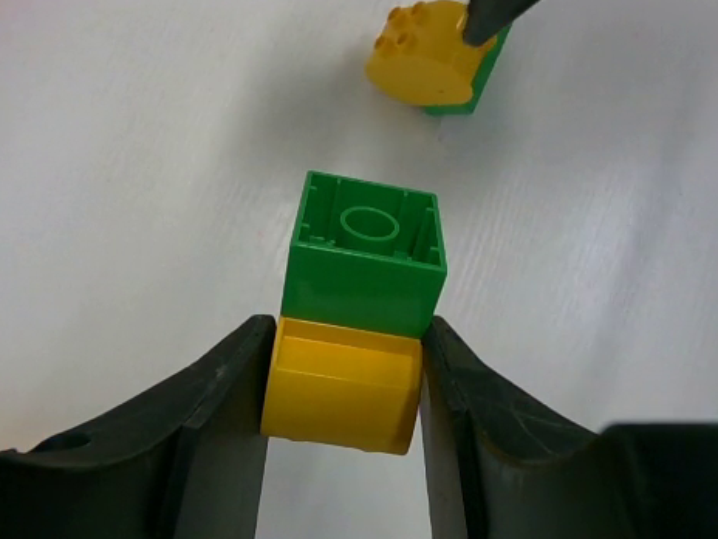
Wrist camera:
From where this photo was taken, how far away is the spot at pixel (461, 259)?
31.5 cm

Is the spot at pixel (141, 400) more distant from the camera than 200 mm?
no

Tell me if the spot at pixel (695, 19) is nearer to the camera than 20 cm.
no

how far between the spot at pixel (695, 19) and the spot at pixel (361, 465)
31.1 cm

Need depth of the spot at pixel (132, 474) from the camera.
6.1 cm

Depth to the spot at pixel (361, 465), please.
30.0 cm

